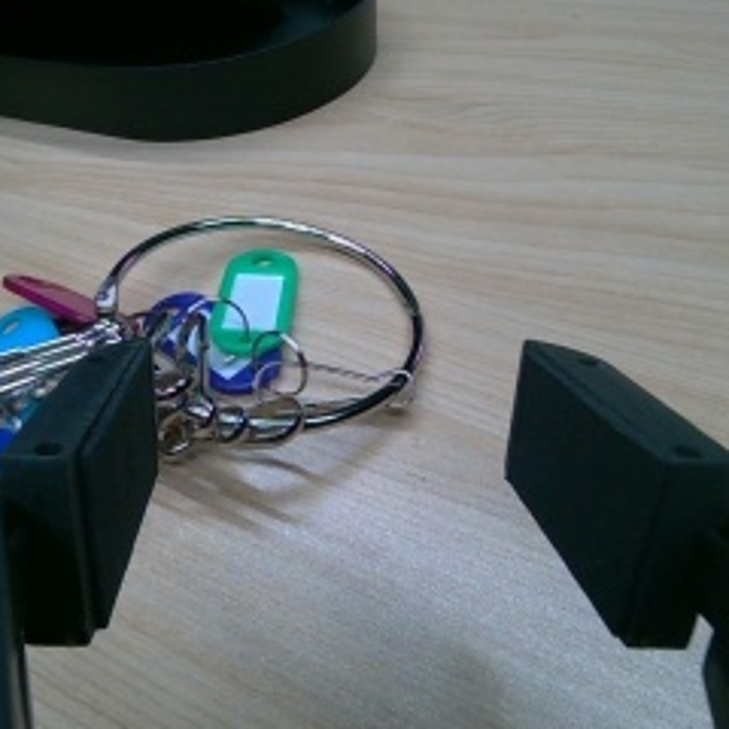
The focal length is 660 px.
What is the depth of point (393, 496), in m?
0.144
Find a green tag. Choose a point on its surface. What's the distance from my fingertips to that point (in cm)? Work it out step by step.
Where the fingertips would meet: at (333, 402), depth ≈ 11.2 cm
Green tag: at (262, 274), depth ≈ 19.3 cm
Forward = object depth − fingertip depth = 19.3 − 11.2 = 8.1 cm
Right of the fingertips ≈ -1.4 cm
Down from the fingertips ≈ -3.3 cm
Total distance = √(forward² + right² + down²) = √(8.1² + (-1.4)² + (-3.3)²) = 8.9 cm
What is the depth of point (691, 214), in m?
0.199
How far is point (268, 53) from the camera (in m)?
0.243
